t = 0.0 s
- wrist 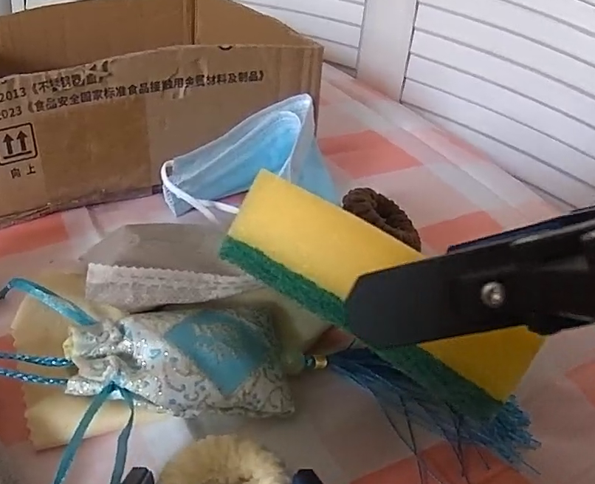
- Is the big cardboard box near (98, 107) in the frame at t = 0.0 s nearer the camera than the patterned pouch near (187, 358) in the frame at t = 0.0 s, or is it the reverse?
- Of the big cardboard box near (98, 107) in the frame at t = 0.0 s and the patterned pouch near (187, 358) in the frame at t = 0.0 s, the one in front from the camera's view is the patterned pouch.
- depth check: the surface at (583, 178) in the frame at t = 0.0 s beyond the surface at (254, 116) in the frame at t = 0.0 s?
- yes
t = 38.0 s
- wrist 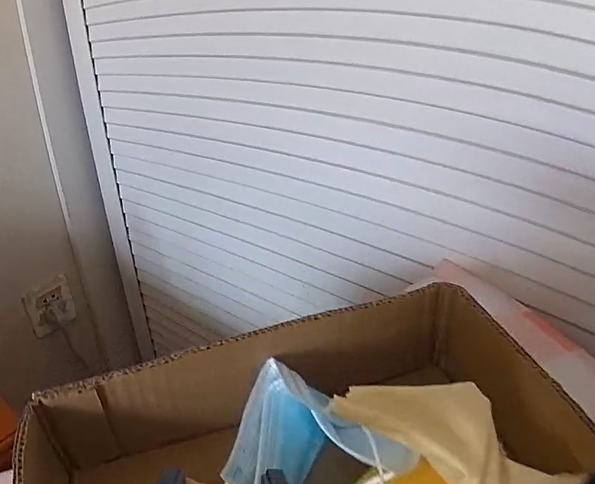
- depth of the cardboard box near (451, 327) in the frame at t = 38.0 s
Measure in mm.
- The depth of the cardboard box near (451, 327) in the frame at t = 38.0 s is 325 millimetres.
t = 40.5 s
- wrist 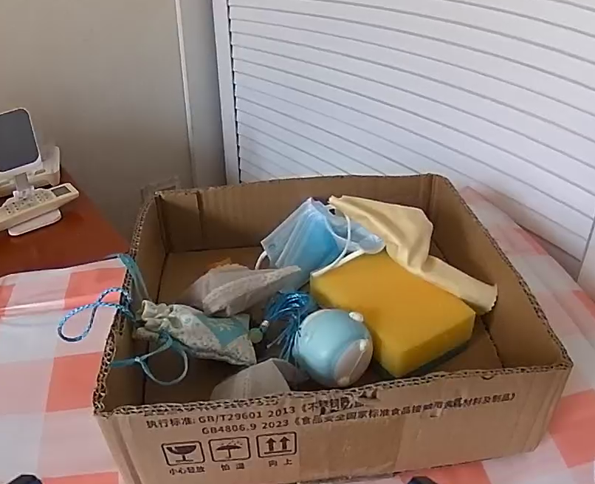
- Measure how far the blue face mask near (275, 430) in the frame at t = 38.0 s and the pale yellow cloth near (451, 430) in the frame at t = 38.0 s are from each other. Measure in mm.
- Measured point to point, the blue face mask near (275, 430) in the frame at t = 38.0 s and the pale yellow cloth near (451, 430) in the frame at t = 38.0 s are 87 millimetres apart.
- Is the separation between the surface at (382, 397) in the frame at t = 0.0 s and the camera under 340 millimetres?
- yes
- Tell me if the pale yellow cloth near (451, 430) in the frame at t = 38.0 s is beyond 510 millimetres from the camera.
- no
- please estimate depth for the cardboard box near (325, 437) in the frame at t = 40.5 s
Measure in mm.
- The z-distance from the camera to the cardboard box near (325, 437) in the frame at t = 40.5 s is 267 millimetres.
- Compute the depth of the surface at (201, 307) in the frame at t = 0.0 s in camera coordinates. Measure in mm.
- In camera coordinates, the surface at (201, 307) in the frame at t = 0.0 s has a depth of 190 millimetres.
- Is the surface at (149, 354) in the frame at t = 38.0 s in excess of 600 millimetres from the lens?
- yes
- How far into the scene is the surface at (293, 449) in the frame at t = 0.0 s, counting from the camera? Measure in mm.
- The estimated depth of the surface at (293, 449) in the frame at t = 0.0 s from the camera is 172 millimetres.
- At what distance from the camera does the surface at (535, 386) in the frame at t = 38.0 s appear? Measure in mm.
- From the lens, the surface at (535, 386) in the frame at t = 38.0 s is about 253 millimetres away.
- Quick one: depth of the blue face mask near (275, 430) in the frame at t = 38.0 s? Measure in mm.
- Along the camera's viewing axis, the blue face mask near (275, 430) in the frame at t = 38.0 s is 250 millimetres out.
